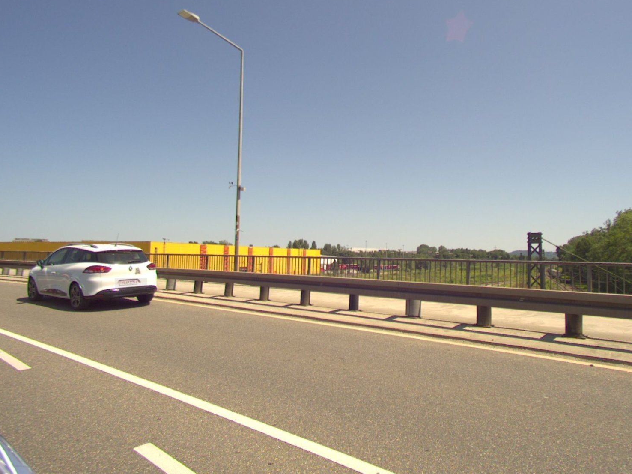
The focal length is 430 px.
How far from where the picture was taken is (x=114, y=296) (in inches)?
359

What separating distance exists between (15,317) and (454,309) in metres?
8.91

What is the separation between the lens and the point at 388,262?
11146 millimetres

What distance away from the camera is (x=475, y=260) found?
969 centimetres

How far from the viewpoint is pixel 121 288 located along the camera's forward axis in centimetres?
922

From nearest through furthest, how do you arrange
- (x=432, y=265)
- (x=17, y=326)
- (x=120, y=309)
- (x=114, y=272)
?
(x=17, y=326) → (x=114, y=272) → (x=120, y=309) → (x=432, y=265)

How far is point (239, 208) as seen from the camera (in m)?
15.6

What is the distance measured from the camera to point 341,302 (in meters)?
10.1

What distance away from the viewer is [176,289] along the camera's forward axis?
1349 cm

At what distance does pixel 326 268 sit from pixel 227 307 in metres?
3.55

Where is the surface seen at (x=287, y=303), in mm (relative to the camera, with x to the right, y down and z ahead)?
(-653, 1494, 9985)

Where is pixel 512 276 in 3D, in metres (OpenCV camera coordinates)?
(4.32, 0.83, 9.14)

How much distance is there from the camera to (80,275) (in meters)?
9.45

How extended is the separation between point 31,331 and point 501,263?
9.18 meters

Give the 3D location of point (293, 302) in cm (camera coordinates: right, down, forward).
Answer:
(-52, 150, 1017)

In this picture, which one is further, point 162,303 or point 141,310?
point 162,303

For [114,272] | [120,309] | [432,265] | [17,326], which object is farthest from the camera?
[432,265]

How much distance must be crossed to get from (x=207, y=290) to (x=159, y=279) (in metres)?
3.28

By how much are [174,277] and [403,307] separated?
6.55m

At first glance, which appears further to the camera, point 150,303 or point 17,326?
point 150,303

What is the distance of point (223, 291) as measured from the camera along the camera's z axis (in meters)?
12.9

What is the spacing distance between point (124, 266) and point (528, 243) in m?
10.5

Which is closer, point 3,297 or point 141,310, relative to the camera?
point 141,310
